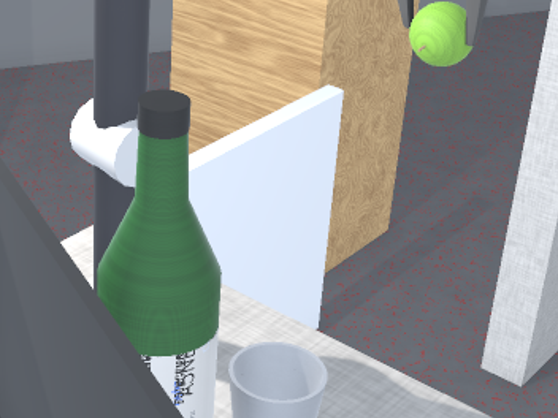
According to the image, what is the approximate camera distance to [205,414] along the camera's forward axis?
744 mm

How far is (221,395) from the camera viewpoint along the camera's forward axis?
90.8 centimetres

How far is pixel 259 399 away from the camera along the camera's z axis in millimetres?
773

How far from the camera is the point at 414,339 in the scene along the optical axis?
94.39 inches

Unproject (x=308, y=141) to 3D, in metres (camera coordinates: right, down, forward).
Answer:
(0.052, -0.120, 2.099)

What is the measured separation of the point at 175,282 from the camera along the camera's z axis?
0.681 m

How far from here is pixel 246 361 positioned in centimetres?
82.1

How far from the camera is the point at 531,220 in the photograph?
2.134 m

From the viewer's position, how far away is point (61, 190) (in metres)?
2.815

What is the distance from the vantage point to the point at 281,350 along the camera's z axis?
2.718 ft
